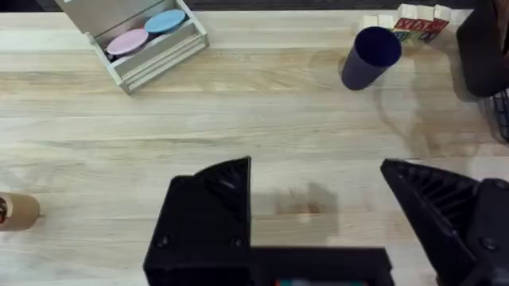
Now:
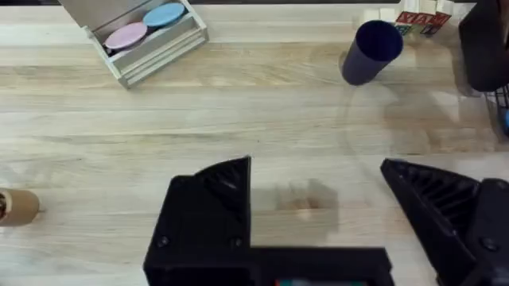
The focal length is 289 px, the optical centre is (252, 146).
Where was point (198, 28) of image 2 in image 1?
[198, 34]
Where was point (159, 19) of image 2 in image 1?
[160, 25]
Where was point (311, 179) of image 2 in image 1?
[311, 184]
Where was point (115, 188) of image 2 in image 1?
[116, 193]
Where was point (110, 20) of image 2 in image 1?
[111, 26]
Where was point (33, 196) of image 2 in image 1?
[34, 201]
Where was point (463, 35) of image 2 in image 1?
[461, 41]
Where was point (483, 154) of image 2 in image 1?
[483, 158]
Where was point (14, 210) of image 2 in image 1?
[15, 214]
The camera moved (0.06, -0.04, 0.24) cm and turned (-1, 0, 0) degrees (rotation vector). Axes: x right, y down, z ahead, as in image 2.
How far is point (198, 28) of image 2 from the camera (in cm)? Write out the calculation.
Same point in image 1: (198, 34)
Lens distortion: small
Without the rotation = (198, 34) rotated by (1, 0, 0) degrees = (198, 28)
Parallax in x = 198 - 198 = 0 px, too small to triangulate
Estimated depth: about 54.5 cm
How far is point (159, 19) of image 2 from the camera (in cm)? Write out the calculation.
Same point in image 1: (160, 25)
Lens distortion: small
Without the rotation = (160, 25) rotated by (1, 0, 0) degrees = (159, 19)
Parallax in x = 159 - 159 = 0 px, too small to triangulate
Estimated depth: about 52.3 cm
